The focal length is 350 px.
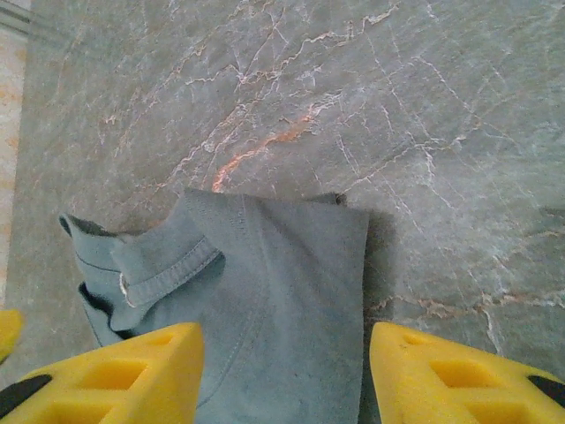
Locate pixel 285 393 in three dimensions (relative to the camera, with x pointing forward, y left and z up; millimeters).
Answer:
(150, 0, -81)

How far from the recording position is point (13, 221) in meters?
0.488

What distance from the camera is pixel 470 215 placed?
12.6cm

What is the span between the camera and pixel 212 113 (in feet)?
0.732

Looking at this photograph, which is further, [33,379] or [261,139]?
[261,139]

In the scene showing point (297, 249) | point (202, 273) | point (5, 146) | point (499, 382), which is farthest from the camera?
point (5, 146)

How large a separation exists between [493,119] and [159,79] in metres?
0.234

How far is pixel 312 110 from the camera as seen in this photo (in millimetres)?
174

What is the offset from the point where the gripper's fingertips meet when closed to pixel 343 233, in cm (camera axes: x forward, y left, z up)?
(5.4, -2.4, 2.5)

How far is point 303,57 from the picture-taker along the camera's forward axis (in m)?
0.180

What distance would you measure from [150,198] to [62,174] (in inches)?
7.50

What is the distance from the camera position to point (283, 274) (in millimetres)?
150

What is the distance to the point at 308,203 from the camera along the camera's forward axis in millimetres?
153

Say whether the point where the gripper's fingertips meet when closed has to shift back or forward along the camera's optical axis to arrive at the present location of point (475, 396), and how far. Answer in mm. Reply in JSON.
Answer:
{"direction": "back", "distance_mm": 35}

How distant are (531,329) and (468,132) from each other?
71 mm

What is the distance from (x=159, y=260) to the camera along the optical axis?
186mm

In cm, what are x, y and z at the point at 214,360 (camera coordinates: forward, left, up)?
(16.7, 3.5, -7.4)

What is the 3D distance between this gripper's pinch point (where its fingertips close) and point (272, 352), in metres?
0.067

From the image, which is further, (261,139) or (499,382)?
(261,139)

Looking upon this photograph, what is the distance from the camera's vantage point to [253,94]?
0.659 feet

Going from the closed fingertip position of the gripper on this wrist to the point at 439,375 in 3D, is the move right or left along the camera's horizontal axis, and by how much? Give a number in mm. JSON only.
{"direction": "right", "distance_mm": 31}

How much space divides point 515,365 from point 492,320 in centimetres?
5.9

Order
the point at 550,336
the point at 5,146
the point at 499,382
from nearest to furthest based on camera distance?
the point at 499,382
the point at 550,336
the point at 5,146

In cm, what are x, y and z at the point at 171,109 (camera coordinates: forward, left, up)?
(25.3, 8.4, 7.3)

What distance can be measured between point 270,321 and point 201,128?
0.138m

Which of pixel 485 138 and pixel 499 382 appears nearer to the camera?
pixel 499 382

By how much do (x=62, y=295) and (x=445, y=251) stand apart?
0.382 m
